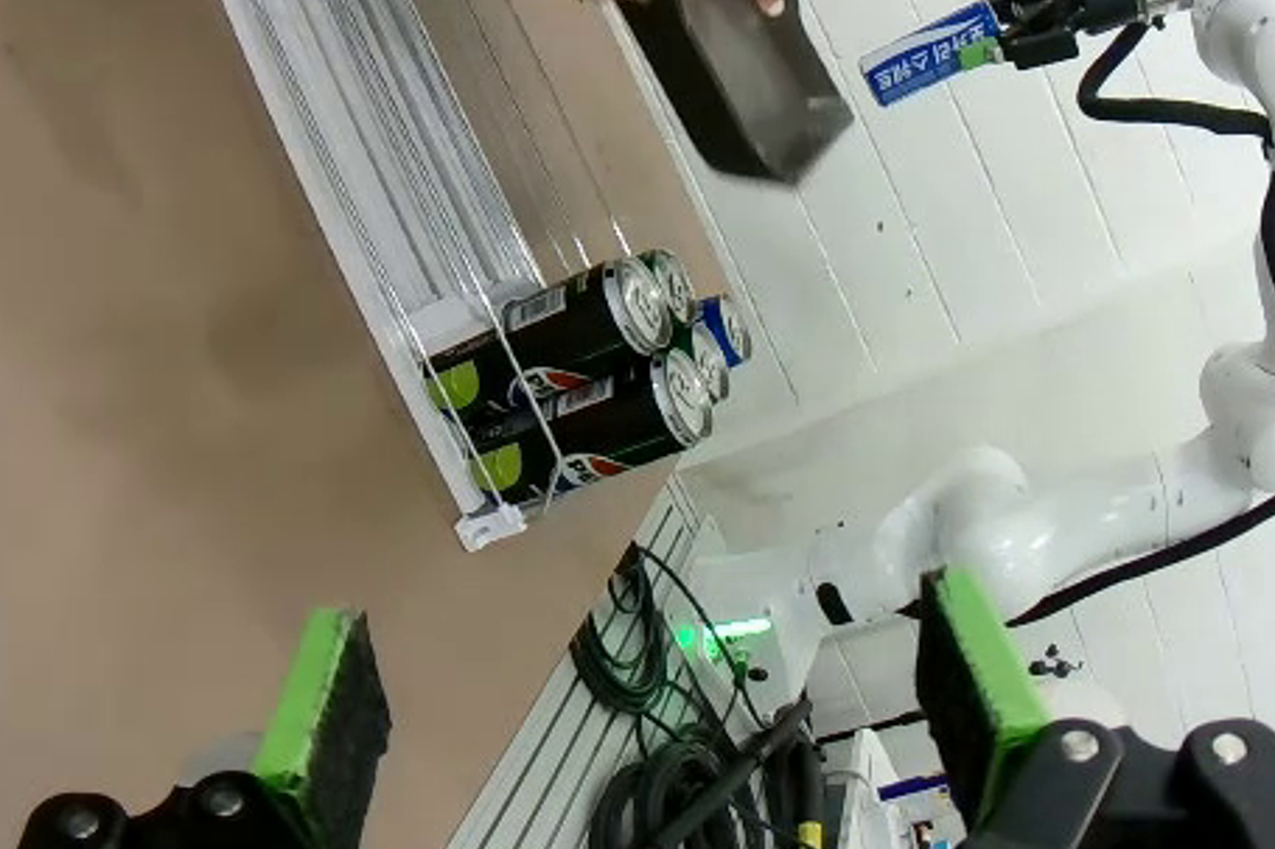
width check, the black can at (578,332) vs 10 cm: is it wider
Yes or no?
No.
Check which of the rack and the black can at (578,332) is farther from the camera.
The rack.
How much length does the black can at (578,332) have?
~14.1 cm.
Please compute the straight-line distance between the black can at (578,332) and the rack at (396,71).
~26.5 cm.
